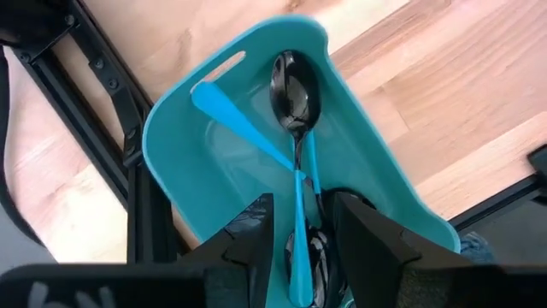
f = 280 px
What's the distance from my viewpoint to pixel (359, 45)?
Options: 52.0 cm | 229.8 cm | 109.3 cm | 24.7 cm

24.7 cm

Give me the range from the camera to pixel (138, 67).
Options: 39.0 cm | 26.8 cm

26.8 cm

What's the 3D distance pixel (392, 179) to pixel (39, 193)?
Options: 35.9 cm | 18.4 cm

35.9 cm

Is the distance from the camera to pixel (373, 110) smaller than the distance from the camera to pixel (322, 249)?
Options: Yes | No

No

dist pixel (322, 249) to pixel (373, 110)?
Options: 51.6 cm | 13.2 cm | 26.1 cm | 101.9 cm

13.2 cm

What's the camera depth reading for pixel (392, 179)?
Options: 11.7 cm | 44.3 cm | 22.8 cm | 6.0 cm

22.8 cm

